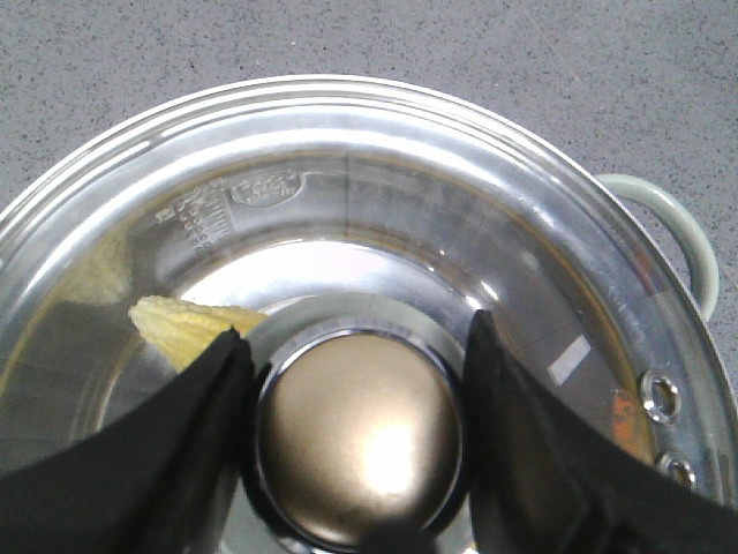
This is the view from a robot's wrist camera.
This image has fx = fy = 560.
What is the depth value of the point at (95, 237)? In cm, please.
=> 19.2 centimeters
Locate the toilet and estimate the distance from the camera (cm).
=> not visible
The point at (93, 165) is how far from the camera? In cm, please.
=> 18.5 centimeters
